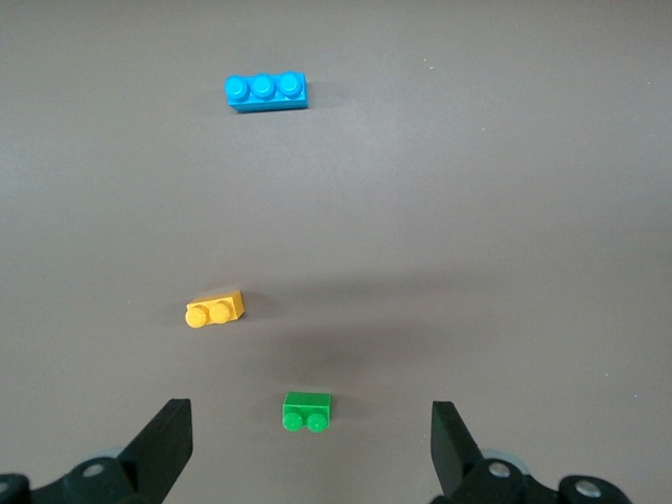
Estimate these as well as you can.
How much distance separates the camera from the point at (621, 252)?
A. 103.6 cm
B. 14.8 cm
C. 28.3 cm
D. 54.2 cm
D.
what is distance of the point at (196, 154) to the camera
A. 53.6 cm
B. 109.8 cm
A.
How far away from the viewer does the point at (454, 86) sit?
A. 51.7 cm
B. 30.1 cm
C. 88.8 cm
A.
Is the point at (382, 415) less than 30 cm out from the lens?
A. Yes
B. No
B.
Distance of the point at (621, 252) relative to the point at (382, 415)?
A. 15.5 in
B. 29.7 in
A.
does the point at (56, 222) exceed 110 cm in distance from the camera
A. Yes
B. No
B.
